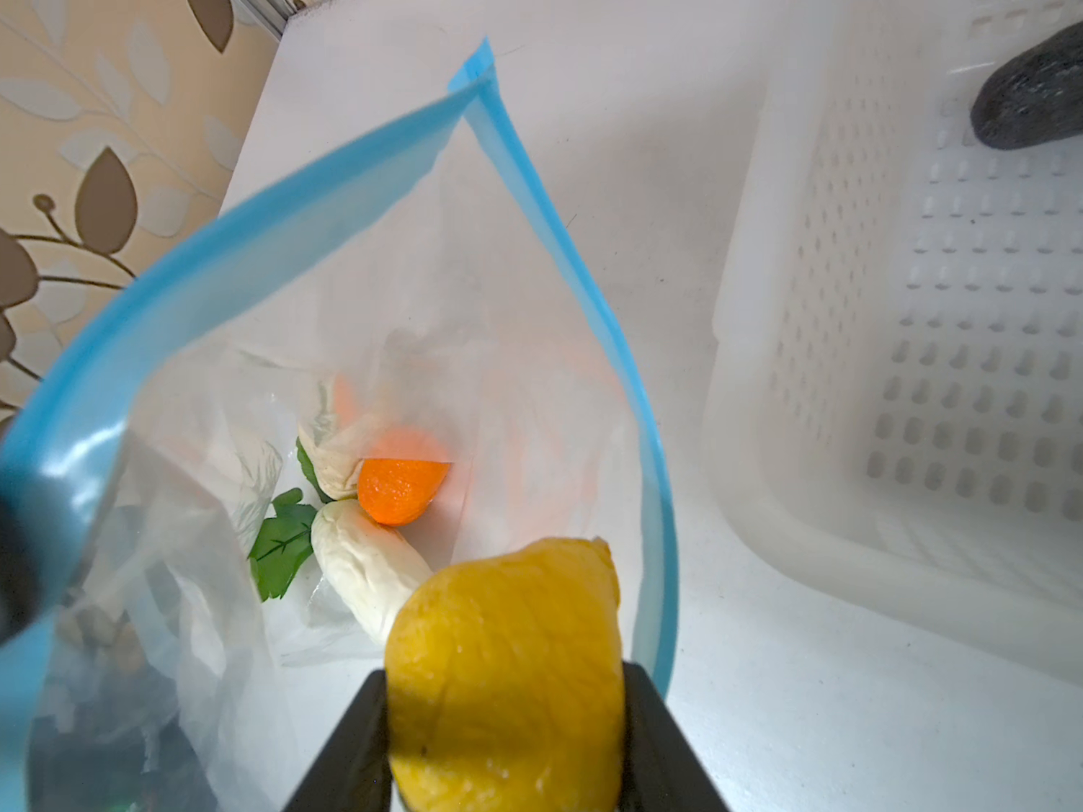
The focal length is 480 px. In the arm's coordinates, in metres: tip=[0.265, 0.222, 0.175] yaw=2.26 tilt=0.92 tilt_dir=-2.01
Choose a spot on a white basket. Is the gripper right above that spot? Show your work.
White basket: at (944, 403)
Spot straight below the gripper: (498, 696)
Error right in the image: about 0.119 m
Error up in the image: about 0.087 m
Image right, in the arm's axes = (cos(yaw), sin(yaw)) = (cos(2.26), sin(2.26)) = (-0.636, 0.772)
Image up, in the arm's axes = (-sin(yaw), cos(yaw)) = (-0.772, -0.636)
Move = error right * image right + error up * image up = 0.119 * (-0.636, 0.772) + 0.087 * (-0.772, -0.636) = (-0.143, 0.037) m
Target = tip + move = (0.265, 0.222) + (-0.143, 0.037) = (0.122, 0.259) m
Distance to move = sqrt((-0.143)^2 + 0.037^2) = 0.148 m
Lined up (within 0.02 m)? 0.148 >= 0.02, so no
